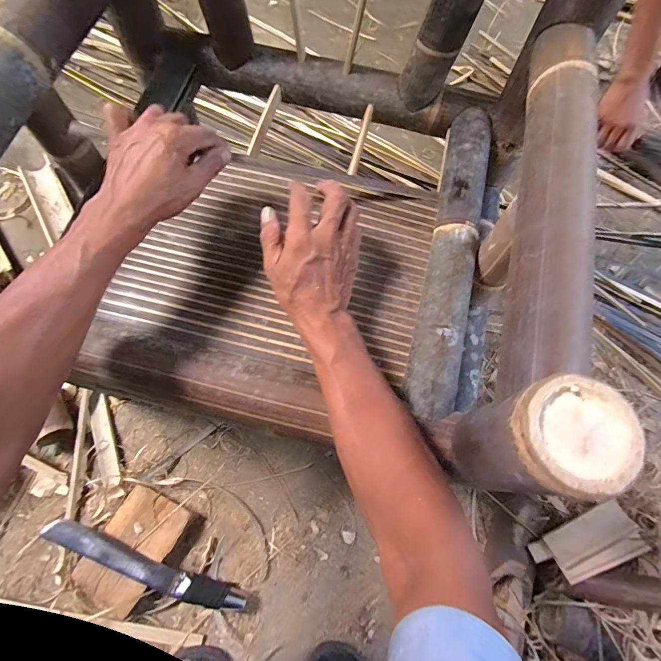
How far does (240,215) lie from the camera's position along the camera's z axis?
480 mm

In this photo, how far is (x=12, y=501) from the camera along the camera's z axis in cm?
63.2

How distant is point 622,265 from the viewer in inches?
33.36

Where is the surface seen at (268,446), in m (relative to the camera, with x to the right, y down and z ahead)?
(-0.114, 0.214, 0.691)

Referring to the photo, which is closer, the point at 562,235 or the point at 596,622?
the point at 562,235

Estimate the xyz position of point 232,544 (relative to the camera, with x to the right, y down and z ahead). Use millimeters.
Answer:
(-166, 363, 635)

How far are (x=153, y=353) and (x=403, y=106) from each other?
0.481 m

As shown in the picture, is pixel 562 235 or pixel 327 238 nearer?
pixel 562 235

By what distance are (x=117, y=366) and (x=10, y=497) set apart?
0.467m

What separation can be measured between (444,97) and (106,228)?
1.558 feet

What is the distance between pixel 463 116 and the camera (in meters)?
0.537

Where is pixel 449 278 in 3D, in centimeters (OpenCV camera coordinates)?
(14.0, -6.1, 44.1)

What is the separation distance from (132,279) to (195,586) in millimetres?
486

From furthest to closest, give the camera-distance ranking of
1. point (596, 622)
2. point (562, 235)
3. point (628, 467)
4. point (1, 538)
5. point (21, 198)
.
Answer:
1. point (21, 198)
2. point (1, 538)
3. point (596, 622)
4. point (562, 235)
5. point (628, 467)

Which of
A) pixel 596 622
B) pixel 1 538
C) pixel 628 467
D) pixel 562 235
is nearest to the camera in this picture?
pixel 628 467

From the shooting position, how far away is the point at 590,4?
0.386 metres

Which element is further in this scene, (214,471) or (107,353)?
(214,471)

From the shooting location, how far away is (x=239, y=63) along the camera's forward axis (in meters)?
0.563

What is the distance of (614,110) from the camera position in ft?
2.541

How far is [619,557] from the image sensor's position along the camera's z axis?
549 mm

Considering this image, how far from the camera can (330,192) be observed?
384mm

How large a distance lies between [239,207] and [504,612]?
753mm

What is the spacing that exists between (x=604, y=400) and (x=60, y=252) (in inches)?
16.74
